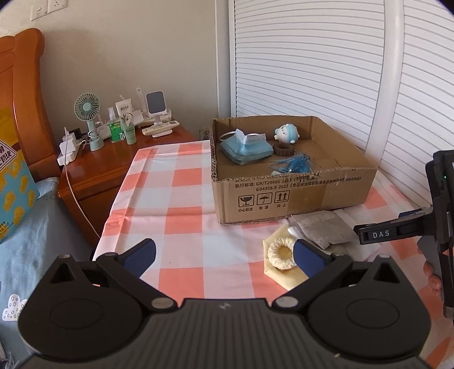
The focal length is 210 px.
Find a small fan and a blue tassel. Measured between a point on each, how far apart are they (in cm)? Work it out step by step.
Small fan: pixel (88, 113), depth ≈ 59.3 cm
Blue tassel: pixel (295, 164), depth ≈ 34.8 cm
Difference across the image ≈ 63.7 cm
Depth difference = 59.3 − 34.8 = 24.5 cm
Total distance = √(difference across the image² + depth difference²) = √(63.7² + 24.5²) = 68.2 cm
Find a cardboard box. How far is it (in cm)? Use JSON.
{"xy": [295, 195], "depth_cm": 27.4}
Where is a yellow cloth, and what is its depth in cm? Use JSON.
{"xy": [286, 277], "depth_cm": 21.7}
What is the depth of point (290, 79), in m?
0.641
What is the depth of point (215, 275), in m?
0.237
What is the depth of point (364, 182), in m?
0.273
